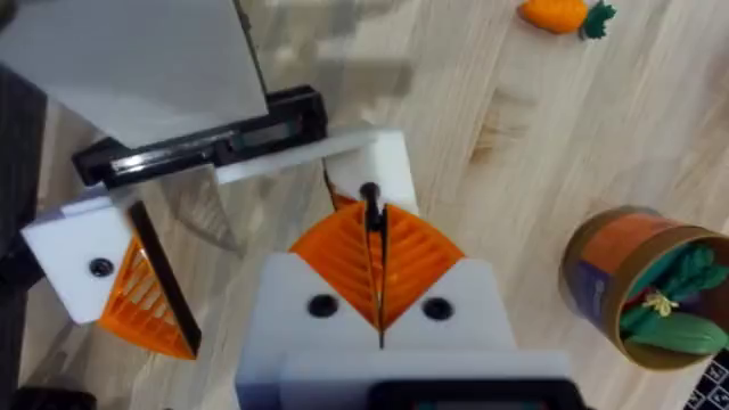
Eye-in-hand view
the depth at the bucket at (630, 280), in cm?
Answer:
35 centimeters.
Let me know the depth of the thin black screw at (369, 204). [cm]
Answer:
20 centimeters.
distance from the thin black screw at (369, 204) to pixel (489, 95), in cm?
Answer:
24 centimeters.
Am I right that pixel (344, 131) is closer to the camera than pixel (458, 17), or not? Answer yes or no.
Answer:
Yes.
